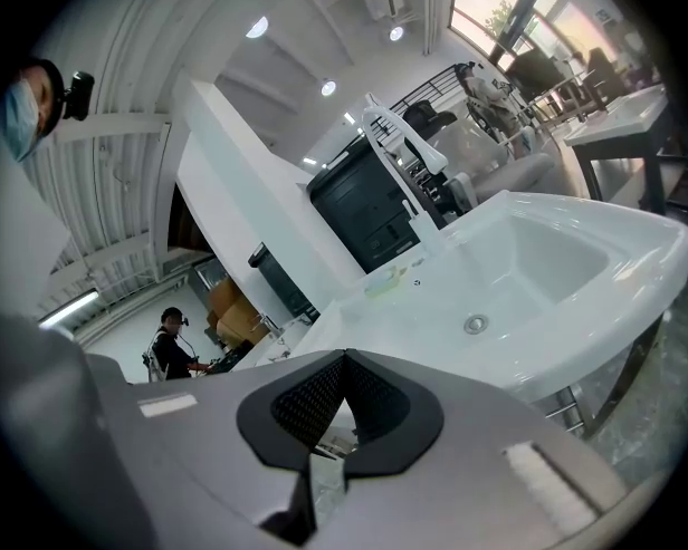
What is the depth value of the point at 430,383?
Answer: I'd say 6.4 centimeters.
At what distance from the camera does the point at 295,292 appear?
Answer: Roughly 123.3 centimeters.
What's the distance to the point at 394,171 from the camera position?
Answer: The camera is 36.3 centimeters from the point at 394,171.
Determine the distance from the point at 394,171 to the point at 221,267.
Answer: Looks like 238.3 centimeters.
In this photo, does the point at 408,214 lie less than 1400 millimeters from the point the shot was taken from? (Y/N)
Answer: Y
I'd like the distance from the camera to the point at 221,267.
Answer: Approximately 197.5 centimeters.
